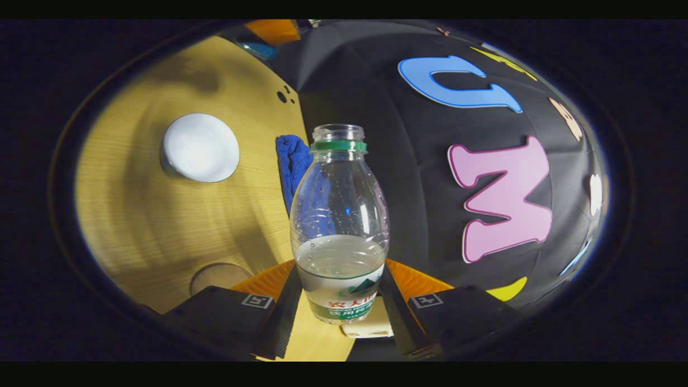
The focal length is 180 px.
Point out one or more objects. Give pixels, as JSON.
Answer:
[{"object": "clear water bottle", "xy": [340, 224]}, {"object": "round coaster", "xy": [219, 277]}]

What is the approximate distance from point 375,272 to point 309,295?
53 millimetres

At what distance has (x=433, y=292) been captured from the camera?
0.270 ft

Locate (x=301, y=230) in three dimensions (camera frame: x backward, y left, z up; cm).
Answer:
(-10.4, 2.5, -2.4)

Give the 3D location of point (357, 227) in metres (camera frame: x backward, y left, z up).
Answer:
(-0.099, -0.008, -0.021)

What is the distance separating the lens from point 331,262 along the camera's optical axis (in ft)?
0.32

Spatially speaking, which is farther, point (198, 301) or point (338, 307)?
point (338, 307)

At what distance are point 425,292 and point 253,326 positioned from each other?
0.09 meters

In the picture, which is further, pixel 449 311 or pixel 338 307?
pixel 338 307

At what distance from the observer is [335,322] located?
0.11m

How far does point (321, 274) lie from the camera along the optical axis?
100 mm

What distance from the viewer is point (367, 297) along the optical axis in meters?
0.11

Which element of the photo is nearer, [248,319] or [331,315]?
[248,319]

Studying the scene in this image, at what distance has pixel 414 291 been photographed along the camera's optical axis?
87 millimetres

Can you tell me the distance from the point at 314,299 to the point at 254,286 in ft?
0.15

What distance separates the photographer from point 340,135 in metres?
0.10

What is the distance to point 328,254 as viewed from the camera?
0.10m
